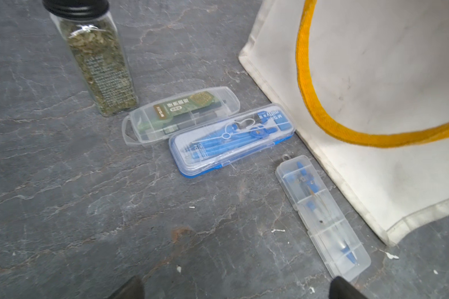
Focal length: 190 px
### In an unaltered print of this photo, which half, right or left, should you tell a friend to check for the herb jar at (82,18)? Return JSON.
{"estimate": "left"}

### Is a left pan the correct fix for the herb jar at (82,18) being off-centre? Return JSON.
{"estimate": "yes"}

